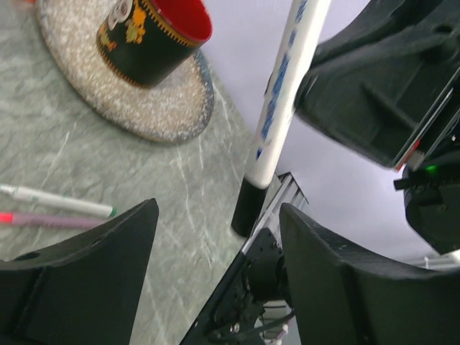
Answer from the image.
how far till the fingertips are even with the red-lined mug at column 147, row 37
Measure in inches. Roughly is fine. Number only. 9
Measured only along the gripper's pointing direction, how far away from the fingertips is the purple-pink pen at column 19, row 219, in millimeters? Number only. 40
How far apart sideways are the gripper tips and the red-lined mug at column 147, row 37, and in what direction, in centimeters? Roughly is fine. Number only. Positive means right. -9
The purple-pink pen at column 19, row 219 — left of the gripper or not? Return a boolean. true
